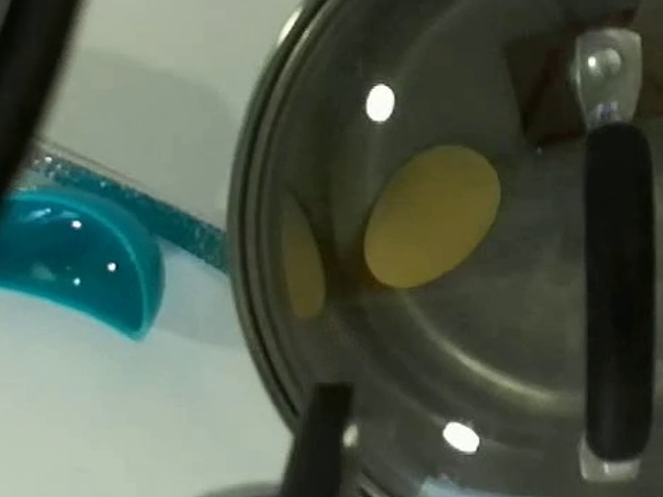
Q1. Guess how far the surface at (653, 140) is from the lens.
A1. Close to 0.317 meters.

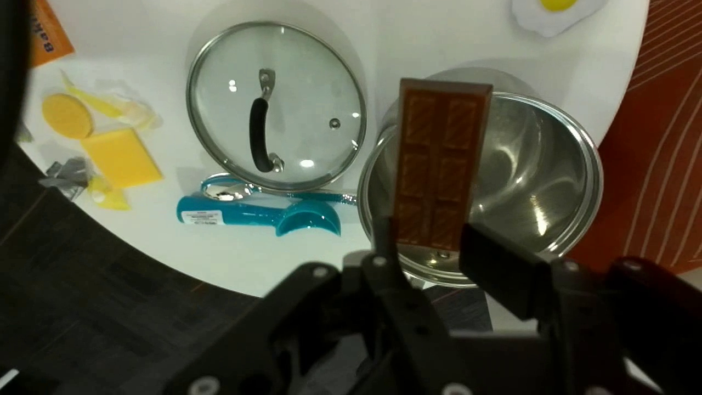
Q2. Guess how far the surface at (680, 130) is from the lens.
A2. Close to 0.369 meters.

